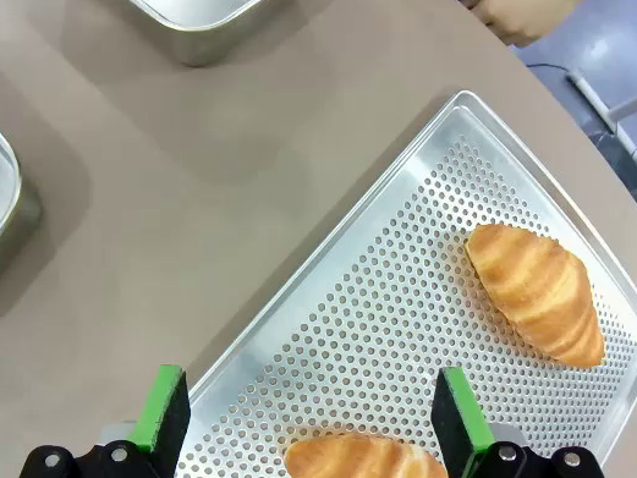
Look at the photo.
Prompt: is point (593, 49) further away than 90 centimetres from cam
Response: Yes

Prompt: Between point (18, 136) and point (522, 185), what's closest to the camera? Answer in a sentence.
Response: Of point (18, 136) and point (522, 185), the lower depth value goes to point (18, 136).

Prompt: Estimate the distance from the camera to point (276, 340). In centimeters, please. Answer in a sentence.
Response: The z-distance from the camera to point (276, 340) is 25.9 centimetres.

Prompt: Check whether the distance from the camera to point (384, 170) exceeds 50 centimetres.
Response: No

Prompt: Depth estimate for point (230, 406), please. In centimeters, please. Answer in a sentence.
Response: Point (230, 406) lies at roughly 24.8 centimetres from the camera.

Prompt: From where this photo was taken, how far away is point (423, 362) in centimeters? Answer in a sentence.
Response: Point (423, 362) appears at a camera distance of 27.6 centimetres.

